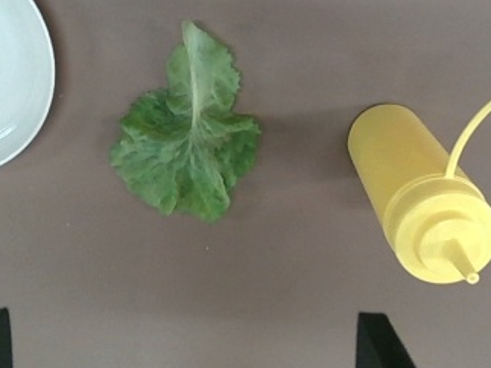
<question>If the image is read out row by row starting from the top, is the leaf reached before the yellow bottle at (440, 224)?</question>
<answer>yes</answer>
<question>Which side edge of the frame is the yellow bottle at (440, 224) closest to: left or right?</question>
<answer>right</answer>
<question>After a quarter turn clockwise, is the yellow bottle at (440, 224) above or below the leaf?</question>
<answer>below</answer>
<question>By the rule that equal-sized things look smaller with distance, which of two equal-sized objects at these positions would seem smallest, the yellow bottle at (440, 224) or the leaf?</question>
<answer>the leaf</answer>
<question>If a printer prints this photo starting from its bottom edge, which of the leaf or the yellow bottle at (440, 224) gets printed first?</question>
<answer>the yellow bottle</answer>
